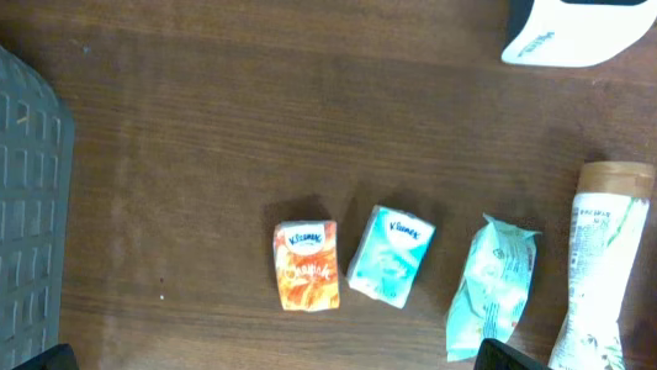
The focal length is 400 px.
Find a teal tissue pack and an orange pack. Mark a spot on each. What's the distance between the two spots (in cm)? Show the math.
Teal tissue pack: at (397, 234), depth ≈ 33.8 cm
Orange pack: at (305, 239), depth ≈ 34.5 cm
Gap in the image plane ≈ 7.8 cm
Depth gap = 34.5 - 33.8 = 0.7 cm
Distance = sqrt(gap in the image plane^2 + depth gap^2) = sqrt(7.8^2 + 0.7^2) = 7.8 cm
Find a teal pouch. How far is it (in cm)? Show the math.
Location: (491, 297)
Edges: (470, 357), (514, 226)
Apparent size = sqrt((514 - 470)^2 + (357 - 226)^2) = 138 px
True size ≈ 11.3 cm
Depth = focal length * true size / apparent size = 400 * 11.3 / 138 = 32.8 cm
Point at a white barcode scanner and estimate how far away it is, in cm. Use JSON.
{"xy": [567, 32], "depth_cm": 30.1}
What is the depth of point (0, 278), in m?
0.274
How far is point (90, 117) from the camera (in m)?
0.374
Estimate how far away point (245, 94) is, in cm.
36.7
